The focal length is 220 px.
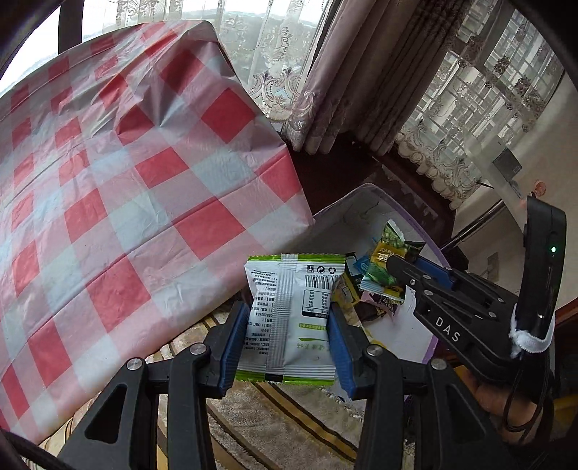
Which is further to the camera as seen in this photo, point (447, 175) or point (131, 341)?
point (447, 175)

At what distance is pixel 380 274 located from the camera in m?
0.199

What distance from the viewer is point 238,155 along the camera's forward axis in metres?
0.253

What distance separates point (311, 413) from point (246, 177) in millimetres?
241

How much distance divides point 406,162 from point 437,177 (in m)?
0.285

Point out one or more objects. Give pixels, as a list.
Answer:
- box (361, 195)

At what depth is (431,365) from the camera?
6.2 cm

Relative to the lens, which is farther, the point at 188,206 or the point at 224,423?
the point at 188,206

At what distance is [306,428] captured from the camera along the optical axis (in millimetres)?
106

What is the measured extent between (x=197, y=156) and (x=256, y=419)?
0.275m

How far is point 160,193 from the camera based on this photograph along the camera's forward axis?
21.1cm

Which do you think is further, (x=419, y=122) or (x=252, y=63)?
(x=419, y=122)

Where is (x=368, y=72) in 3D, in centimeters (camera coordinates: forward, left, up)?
(78.1, -40.8, 87.0)

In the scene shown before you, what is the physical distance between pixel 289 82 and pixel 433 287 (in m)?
1.188

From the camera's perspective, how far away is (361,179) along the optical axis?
1.409 metres

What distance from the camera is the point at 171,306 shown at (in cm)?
16.5

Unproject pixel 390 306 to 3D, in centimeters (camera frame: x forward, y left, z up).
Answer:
(35.7, -18.7, -10.2)

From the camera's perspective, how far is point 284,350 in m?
0.099
